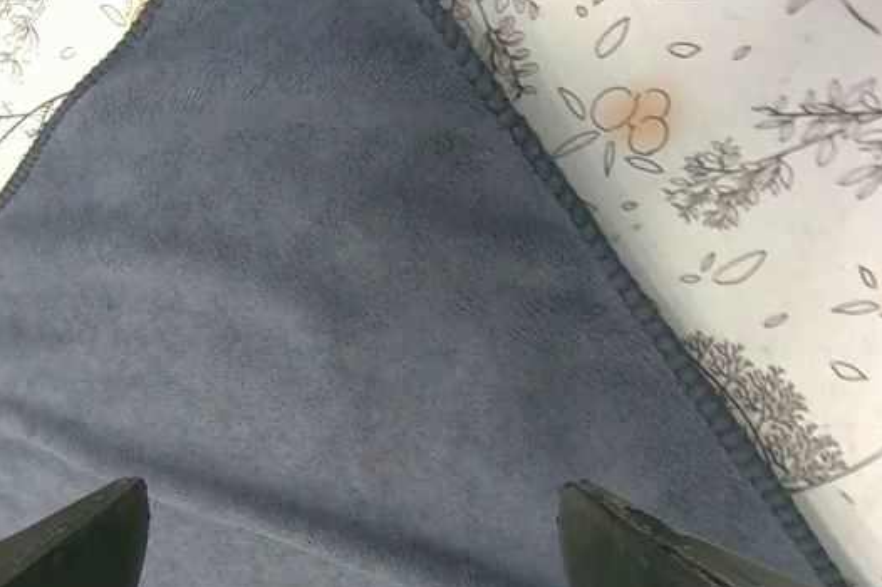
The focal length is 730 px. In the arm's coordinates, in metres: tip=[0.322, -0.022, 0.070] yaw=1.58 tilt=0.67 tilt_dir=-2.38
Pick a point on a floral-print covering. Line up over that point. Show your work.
Floral-print covering: pixel (800, 136)
Where the gripper would land: (469, 382)
Error right in the image ≈ 0.068 m
Error up in the image ≈ 0.066 m
Image right, in the arm's axes = (cos(yaw), sin(yaw)) = (cos(1.58), sin(1.58)) = (-0.009, 1.000)
Image up, in the arm's axes = (-sin(yaw), cos(yaw)) = (-1.000, -0.009)
Move = error right × image right + error up × image up = 0.068 × (-0.009, 1.000) + 0.066 × (-1.000, -0.009) = (-0.067, 0.067) m
New position = tip + move = (0.322, -0.022) + (-0.067, 0.067) = (0.255, 0.045) m
Length of the move = √((-0.067)² + 0.067²) = 0.095 m
Lined up already (within 0.02 m)? 0.095 ≥ 0.02, so no
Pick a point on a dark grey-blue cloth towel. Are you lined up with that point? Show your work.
Dark grey-blue cloth towel: pixel (287, 307)
Where the gripper would land: (469, 382)
Error right in the image ≈ -0.060 m
Error up in the image ≈ 0.014 m
Image right, in the arm's axes = (cos(yaw), sin(yaw)) = (cos(1.58), sin(1.58)) = (-0.009, 1.000)
Image up, in the arm's axes = (-sin(yaw), cos(yaw)) = (-1.000, -0.009)
Move = error right × image right + error up × image up = -0.060 × (-0.009, 1.000) + 0.014 × (-1.000, -0.009) = (-0.013, -0.060) m
New position = tip + move = (0.322, -0.022) + (-0.013, -0.060) = (0.309, -0.082) m
Length of the move = √((-0.013)² + (-0.060)²) = 0.061 m
Lined up (within 0.02 m)? 0.061 ≥ 0.02, so no
